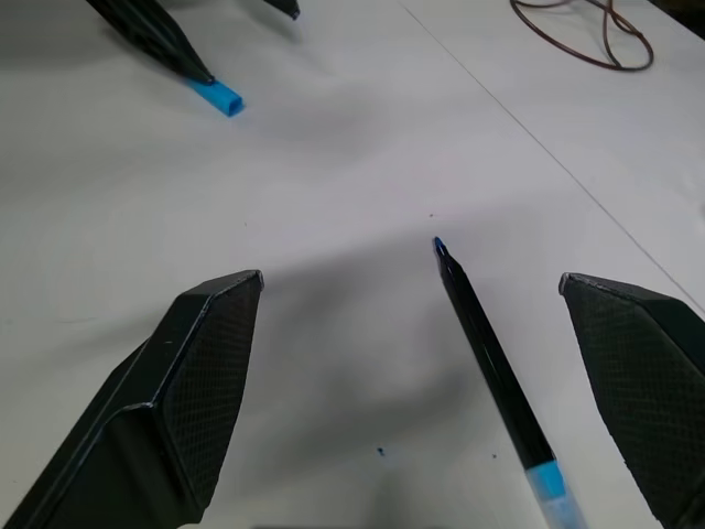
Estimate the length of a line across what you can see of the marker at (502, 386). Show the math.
Real size: about 1.2 cm
Edge pixels: (491, 392), (517, 380)
Size in pixels = sqrt((517 - 491)^2 + (392 - 380)^2) = 29 px
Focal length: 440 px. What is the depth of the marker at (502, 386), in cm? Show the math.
Depth = focal length * real size / size in pixels = 440 * 1.2 / 29 = 18.2 cm
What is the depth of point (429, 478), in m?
0.158
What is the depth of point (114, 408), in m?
0.057
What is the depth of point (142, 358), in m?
0.064
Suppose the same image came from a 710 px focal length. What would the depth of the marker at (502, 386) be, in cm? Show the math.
Depth = focal length * real size / size in pixels = 710 * 1.2 / 29 = 29.4 cm
